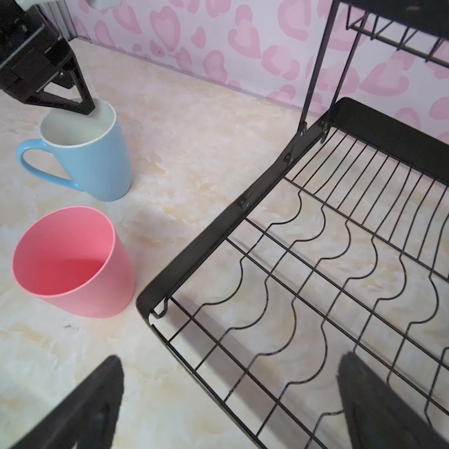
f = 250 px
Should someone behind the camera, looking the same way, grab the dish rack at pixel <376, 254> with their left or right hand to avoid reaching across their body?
Right.
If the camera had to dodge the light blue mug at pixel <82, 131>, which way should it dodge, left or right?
Right.
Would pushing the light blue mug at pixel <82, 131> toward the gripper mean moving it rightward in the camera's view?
Yes.
